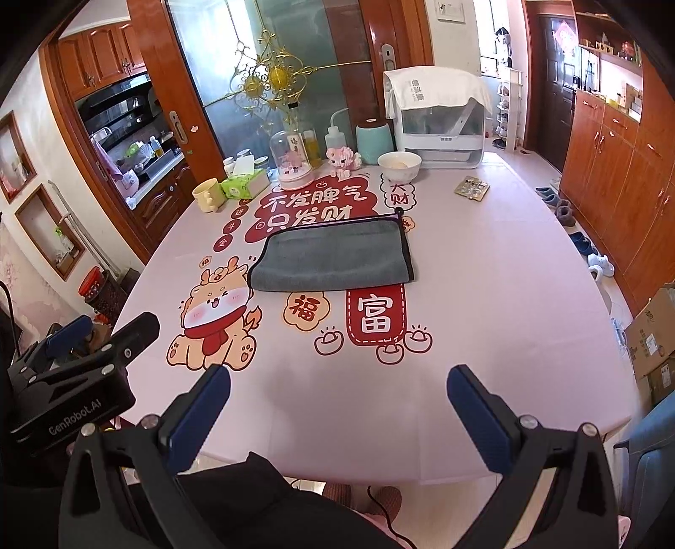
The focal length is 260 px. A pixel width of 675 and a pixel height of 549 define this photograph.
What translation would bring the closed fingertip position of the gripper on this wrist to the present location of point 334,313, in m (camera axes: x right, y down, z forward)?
(-0.007, 0.000, 0.287)

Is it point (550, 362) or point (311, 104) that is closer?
point (550, 362)

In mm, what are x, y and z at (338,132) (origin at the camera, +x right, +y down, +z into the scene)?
(1, -483, 683)

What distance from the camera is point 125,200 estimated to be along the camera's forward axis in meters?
1.040

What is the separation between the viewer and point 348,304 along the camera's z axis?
1.383ft

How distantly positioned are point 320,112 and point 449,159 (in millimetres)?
443

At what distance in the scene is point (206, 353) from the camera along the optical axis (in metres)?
0.411

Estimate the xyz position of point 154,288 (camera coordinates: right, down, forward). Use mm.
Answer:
(-493, -5, 563)

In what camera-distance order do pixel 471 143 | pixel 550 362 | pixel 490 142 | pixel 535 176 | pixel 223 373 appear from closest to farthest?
pixel 223 373 < pixel 550 362 < pixel 471 143 < pixel 535 176 < pixel 490 142

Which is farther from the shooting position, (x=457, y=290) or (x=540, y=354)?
(x=457, y=290)

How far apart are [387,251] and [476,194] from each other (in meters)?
0.318

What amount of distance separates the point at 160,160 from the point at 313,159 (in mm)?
1477

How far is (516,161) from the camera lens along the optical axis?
6.804 feet

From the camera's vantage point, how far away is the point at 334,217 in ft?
1.896

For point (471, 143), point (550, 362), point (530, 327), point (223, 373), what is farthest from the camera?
point (471, 143)

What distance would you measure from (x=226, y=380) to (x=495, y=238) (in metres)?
0.529

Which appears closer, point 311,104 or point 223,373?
point 223,373

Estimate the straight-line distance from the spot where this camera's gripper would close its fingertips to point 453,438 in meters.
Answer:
0.247

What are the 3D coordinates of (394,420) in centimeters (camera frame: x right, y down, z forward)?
(7.2, 16.6, 29.5)

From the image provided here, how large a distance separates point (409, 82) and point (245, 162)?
0.536 meters

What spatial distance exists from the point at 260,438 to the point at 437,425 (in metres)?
0.238

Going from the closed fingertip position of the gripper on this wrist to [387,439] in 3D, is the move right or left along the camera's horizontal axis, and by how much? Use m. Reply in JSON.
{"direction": "right", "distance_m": 0.061}

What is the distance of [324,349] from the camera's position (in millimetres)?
379

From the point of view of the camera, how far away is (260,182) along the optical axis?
72.8cm

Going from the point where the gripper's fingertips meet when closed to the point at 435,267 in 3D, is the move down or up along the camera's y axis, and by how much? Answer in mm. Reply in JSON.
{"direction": "up", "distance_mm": 77}

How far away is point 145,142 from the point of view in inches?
51.28

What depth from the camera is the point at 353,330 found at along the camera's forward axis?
0.390 metres
